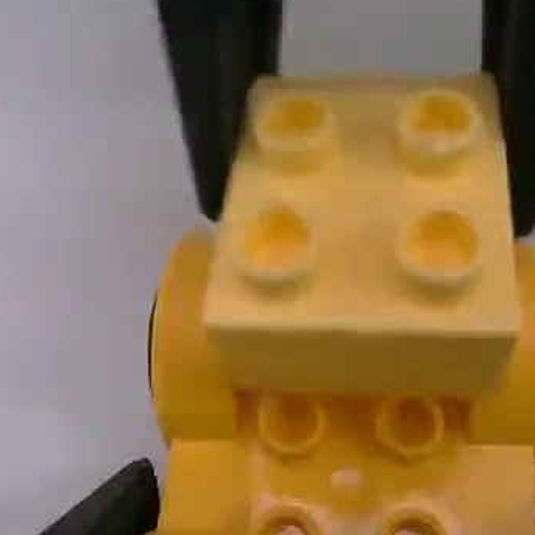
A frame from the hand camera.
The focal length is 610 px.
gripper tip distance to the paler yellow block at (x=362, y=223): 4.7 cm.
